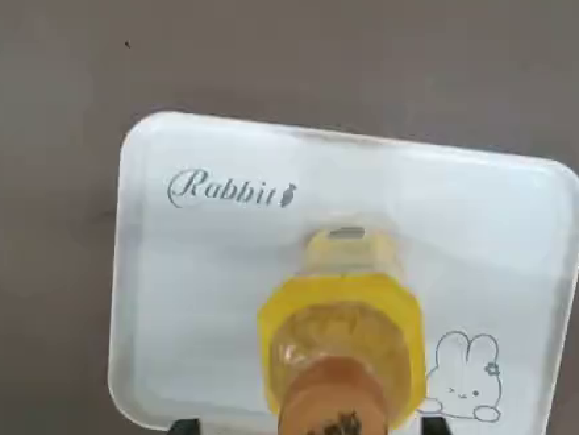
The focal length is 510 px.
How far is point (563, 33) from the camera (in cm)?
31.6
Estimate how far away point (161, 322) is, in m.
0.359
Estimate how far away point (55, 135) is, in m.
0.344
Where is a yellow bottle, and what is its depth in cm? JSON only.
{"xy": [342, 323], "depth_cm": 17.0}
